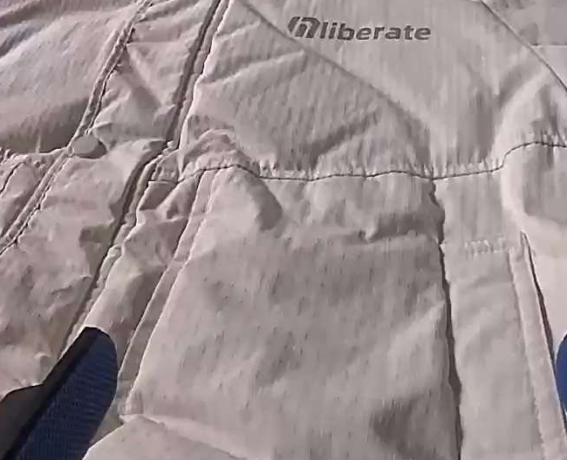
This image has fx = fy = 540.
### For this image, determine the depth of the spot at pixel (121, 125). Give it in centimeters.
27.2 centimetres

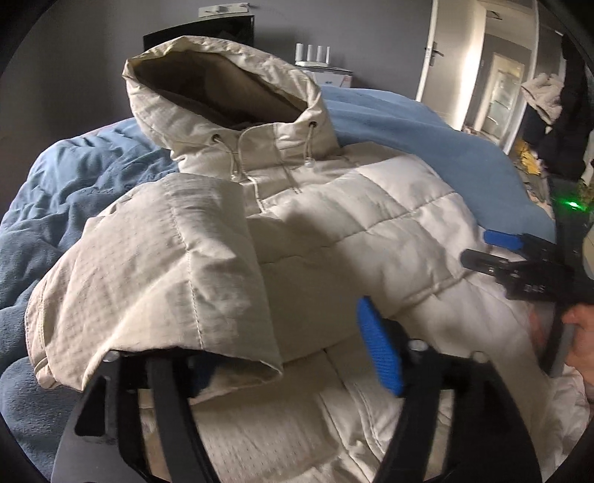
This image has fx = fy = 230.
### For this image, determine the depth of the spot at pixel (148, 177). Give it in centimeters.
32.1 centimetres

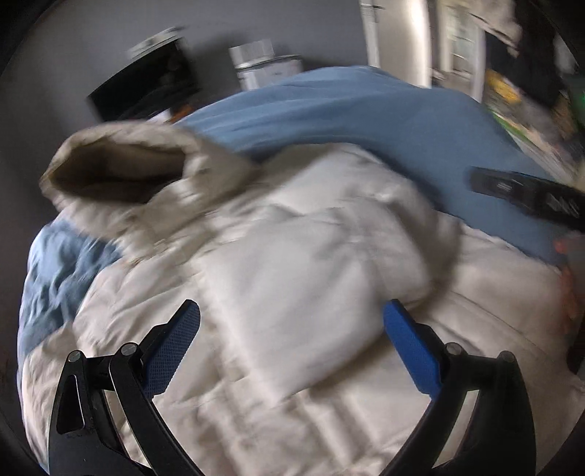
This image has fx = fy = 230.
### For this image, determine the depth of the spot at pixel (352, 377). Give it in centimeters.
15.1 centimetres

